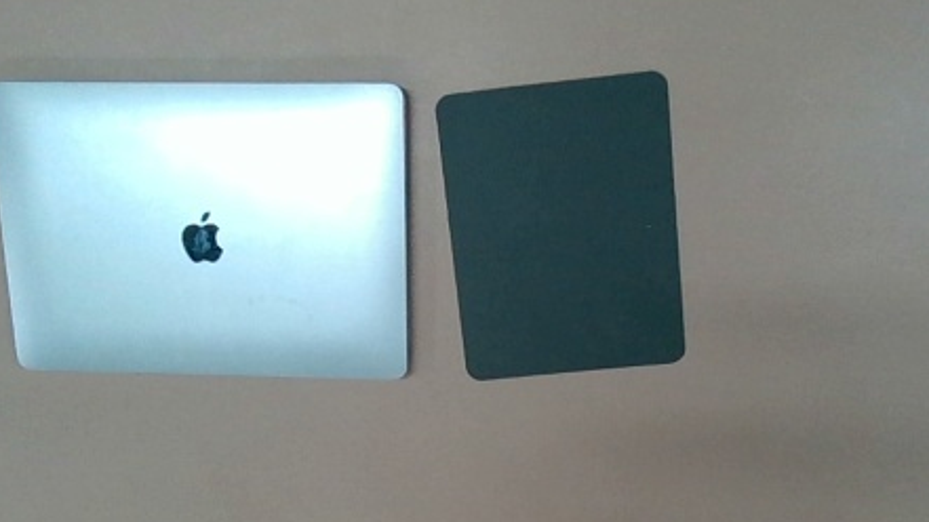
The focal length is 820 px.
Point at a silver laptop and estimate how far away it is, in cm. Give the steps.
Location: (201, 228)
Edge pixels: (4, 228), (406, 231)
Span in pixels = sqrt((406 - 4)^2 + (231 - 228)^2) = 402 px
Real span ≈ 30.2 cm
Depth = focal length * real span / span in pixels = 820 * 30.2 / 402 = 61.6 cm
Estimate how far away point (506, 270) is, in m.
0.600
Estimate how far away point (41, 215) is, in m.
0.598
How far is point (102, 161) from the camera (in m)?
0.587
